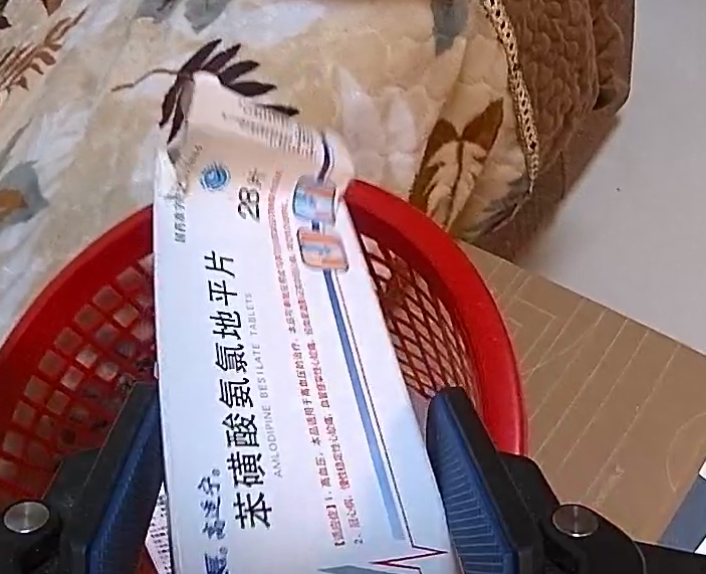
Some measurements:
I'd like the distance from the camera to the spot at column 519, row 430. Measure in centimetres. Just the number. 13.7
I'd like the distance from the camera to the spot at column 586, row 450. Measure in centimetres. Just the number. 29.5
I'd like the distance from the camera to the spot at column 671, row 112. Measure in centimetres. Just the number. 71.8
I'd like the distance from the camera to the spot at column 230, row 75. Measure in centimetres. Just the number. 29.9
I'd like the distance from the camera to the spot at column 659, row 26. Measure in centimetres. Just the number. 79.9
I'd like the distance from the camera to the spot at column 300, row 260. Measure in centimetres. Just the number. 13.6
